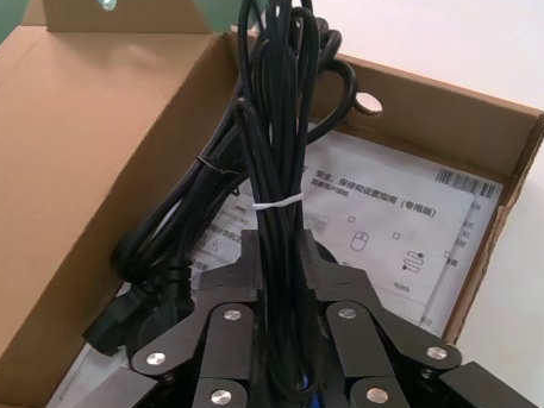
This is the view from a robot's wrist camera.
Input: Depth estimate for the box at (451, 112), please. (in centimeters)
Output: 27.3 cm.
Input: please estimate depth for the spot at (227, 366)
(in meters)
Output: 0.100 m.
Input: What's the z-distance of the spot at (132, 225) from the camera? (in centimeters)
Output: 28.4 cm.
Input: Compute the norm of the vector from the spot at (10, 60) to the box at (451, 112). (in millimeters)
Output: 316 mm.
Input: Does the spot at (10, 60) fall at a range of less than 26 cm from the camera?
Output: No.
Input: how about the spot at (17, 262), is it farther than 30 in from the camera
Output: No.
